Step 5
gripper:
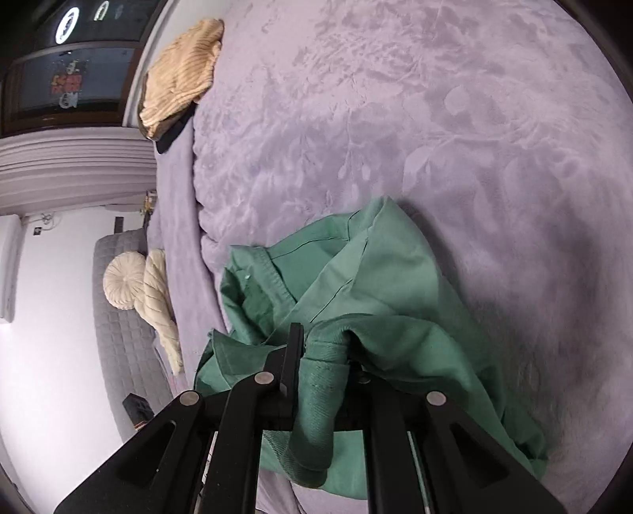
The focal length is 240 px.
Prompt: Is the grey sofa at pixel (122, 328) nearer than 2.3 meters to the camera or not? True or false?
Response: true

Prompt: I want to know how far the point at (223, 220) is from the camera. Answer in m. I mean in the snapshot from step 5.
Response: 0.433 meters

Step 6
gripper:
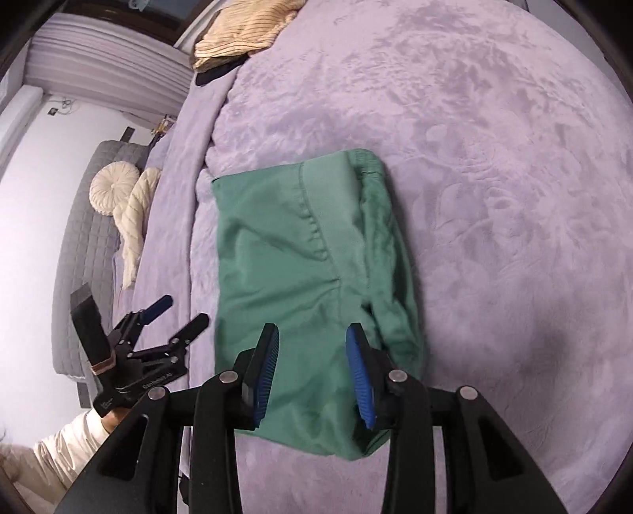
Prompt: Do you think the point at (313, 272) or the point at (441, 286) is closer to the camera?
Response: the point at (441, 286)

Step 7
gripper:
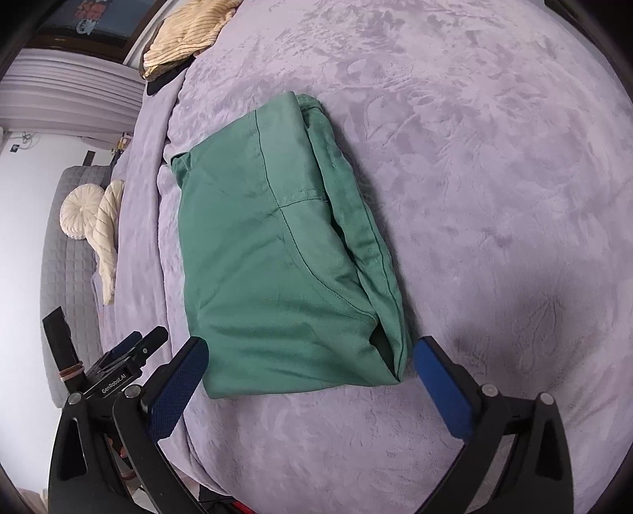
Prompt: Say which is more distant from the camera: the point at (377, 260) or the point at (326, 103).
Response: the point at (326, 103)

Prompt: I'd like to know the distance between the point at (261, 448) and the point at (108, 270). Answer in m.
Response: 0.857 meters

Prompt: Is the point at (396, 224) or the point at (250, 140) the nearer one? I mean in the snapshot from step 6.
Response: the point at (396, 224)

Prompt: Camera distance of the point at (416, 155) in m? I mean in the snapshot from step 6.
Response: 0.190 meters

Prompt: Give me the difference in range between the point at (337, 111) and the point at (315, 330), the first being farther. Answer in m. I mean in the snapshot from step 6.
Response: 0.038 meters

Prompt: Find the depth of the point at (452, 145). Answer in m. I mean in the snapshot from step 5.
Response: 0.128 meters

